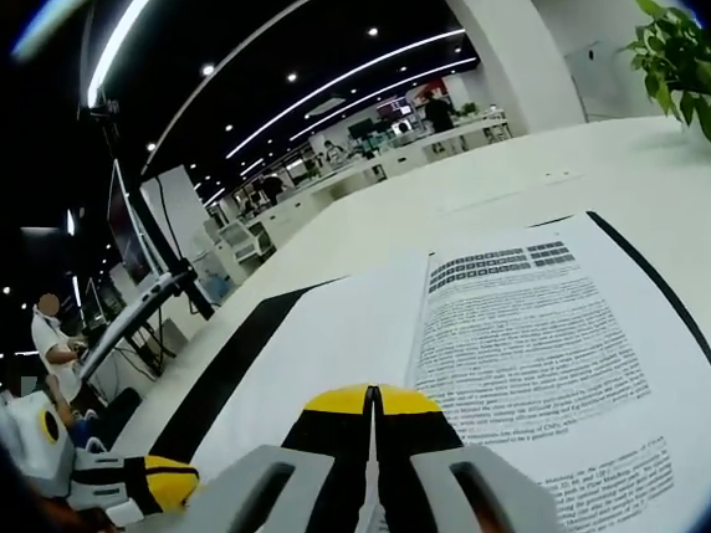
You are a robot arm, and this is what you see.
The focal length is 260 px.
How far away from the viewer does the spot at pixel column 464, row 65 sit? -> About 454.1 cm
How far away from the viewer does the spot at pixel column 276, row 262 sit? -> About 61.9 cm
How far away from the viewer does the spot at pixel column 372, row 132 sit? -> About 495.1 cm
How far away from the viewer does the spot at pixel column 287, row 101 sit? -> About 439.9 cm
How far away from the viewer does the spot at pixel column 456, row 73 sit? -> About 474.1 cm
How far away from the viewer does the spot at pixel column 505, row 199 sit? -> About 32.6 cm
